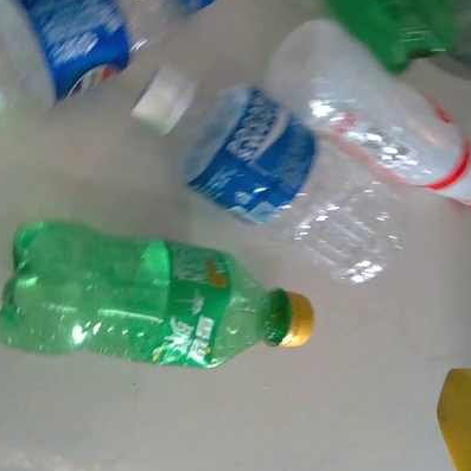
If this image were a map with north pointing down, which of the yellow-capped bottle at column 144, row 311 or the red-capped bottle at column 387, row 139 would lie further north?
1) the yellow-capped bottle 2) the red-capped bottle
1)
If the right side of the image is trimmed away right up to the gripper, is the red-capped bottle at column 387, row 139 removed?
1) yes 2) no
1)
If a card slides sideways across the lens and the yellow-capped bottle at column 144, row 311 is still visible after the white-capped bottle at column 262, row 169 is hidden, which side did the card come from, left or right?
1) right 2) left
1)
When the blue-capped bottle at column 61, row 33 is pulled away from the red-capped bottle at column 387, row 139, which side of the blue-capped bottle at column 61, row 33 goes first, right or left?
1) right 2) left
2)
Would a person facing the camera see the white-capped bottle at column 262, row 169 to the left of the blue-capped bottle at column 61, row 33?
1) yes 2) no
1)
